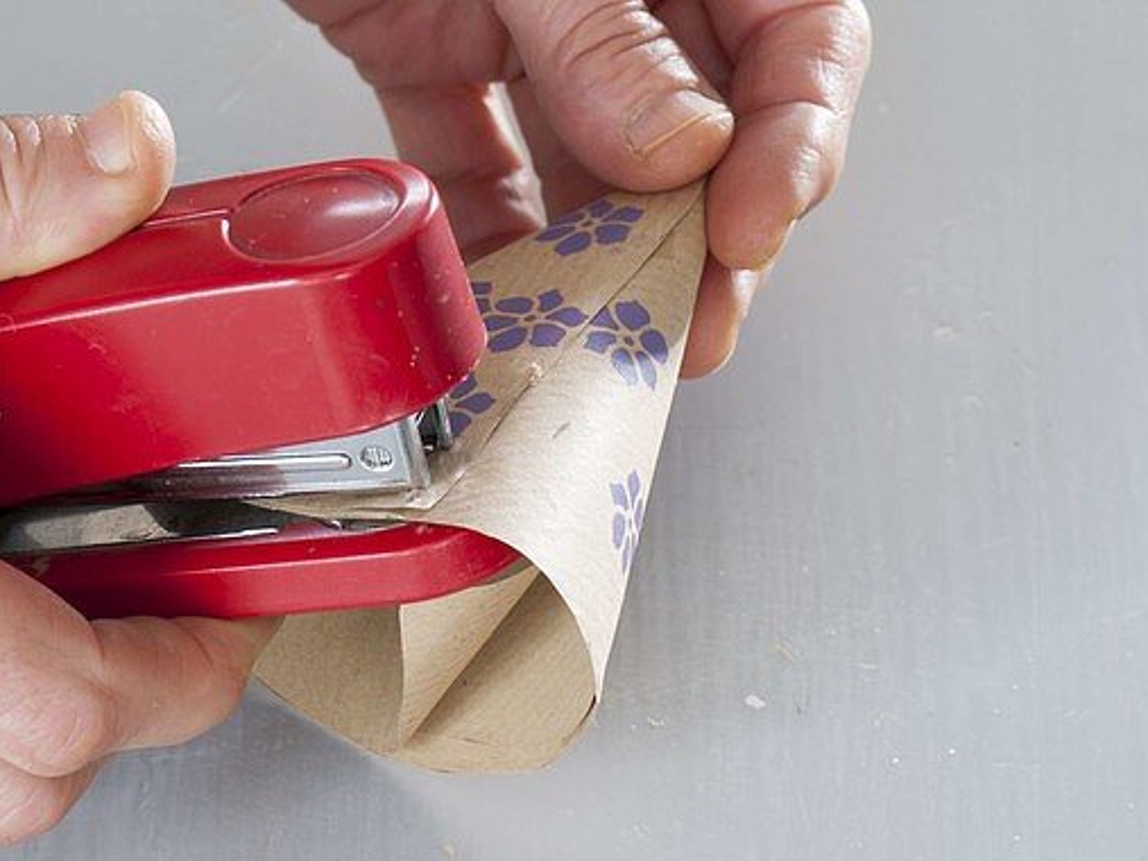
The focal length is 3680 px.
**Question:** how far away is the brown paper pot located at (528, 499) from the camera in this shot
**Answer:** 457 millimetres

